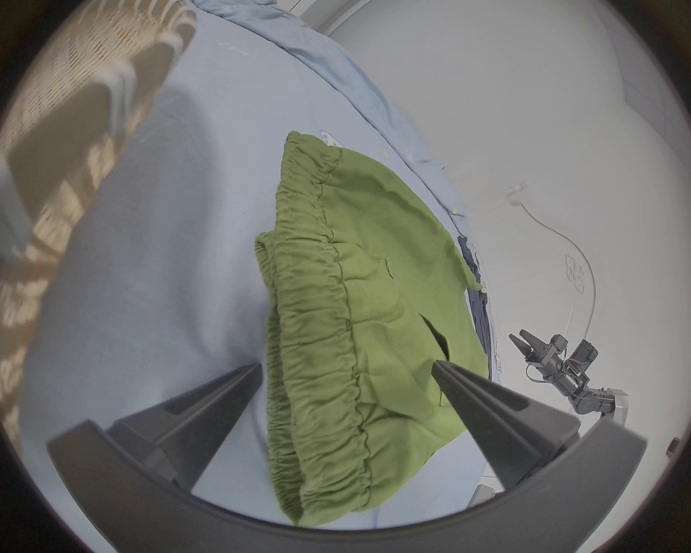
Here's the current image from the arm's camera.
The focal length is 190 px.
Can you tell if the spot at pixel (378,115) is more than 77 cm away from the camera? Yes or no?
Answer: No
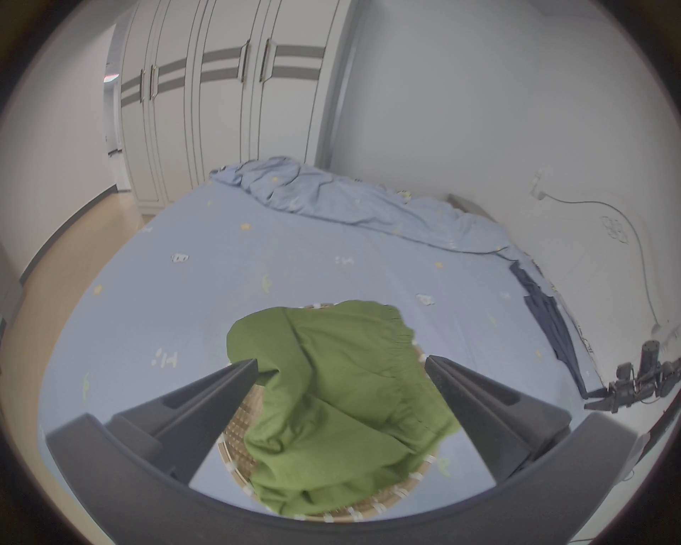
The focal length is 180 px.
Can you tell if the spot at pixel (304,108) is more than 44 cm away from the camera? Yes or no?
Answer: Yes
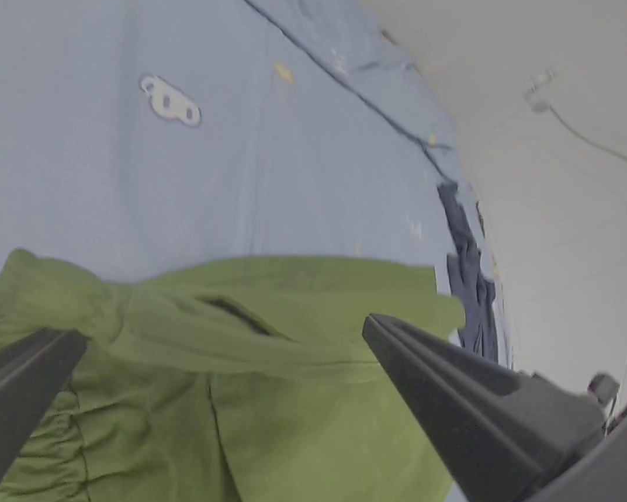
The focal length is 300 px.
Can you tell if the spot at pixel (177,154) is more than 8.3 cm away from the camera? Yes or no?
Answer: Yes
